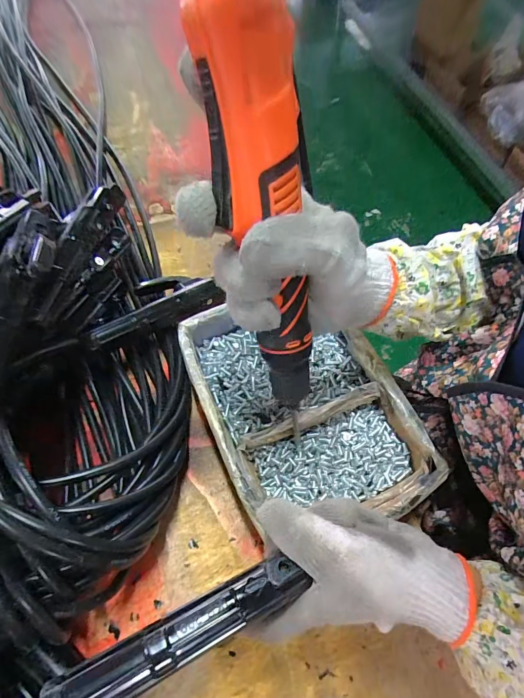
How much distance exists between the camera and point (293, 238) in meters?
0.20

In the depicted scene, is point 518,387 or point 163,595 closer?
point 518,387

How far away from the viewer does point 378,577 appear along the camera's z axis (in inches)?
7.20

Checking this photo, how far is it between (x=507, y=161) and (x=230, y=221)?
1849 mm

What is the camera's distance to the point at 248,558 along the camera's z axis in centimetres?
30.3

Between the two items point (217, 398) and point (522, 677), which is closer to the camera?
point (522, 677)

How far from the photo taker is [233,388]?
37.1cm

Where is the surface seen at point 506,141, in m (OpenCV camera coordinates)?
(1.021, -0.819, 1.573)

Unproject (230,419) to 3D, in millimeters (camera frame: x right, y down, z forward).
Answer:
(-29, 76, 356)

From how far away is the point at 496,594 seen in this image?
0.19m

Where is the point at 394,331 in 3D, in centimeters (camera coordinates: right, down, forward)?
(11.4, -1.1, 30.1)

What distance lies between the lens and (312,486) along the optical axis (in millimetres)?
316

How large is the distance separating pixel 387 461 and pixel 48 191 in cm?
53.9

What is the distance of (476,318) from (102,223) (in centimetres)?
38.0

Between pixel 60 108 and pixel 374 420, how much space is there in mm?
645

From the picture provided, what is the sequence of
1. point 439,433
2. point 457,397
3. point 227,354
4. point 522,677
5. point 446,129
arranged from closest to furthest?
point 522,677
point 457,397
point 439,433
point 227,354
point 446,129

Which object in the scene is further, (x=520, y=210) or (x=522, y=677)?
(x=520, y=210)

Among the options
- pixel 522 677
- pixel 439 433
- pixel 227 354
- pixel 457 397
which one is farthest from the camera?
pixel 227 354

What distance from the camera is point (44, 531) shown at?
22.2 centimetres

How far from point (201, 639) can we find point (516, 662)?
18.4 cm

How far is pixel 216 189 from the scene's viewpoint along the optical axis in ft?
0.68

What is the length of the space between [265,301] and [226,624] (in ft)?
0.63

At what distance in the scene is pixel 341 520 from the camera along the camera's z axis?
21.7cm
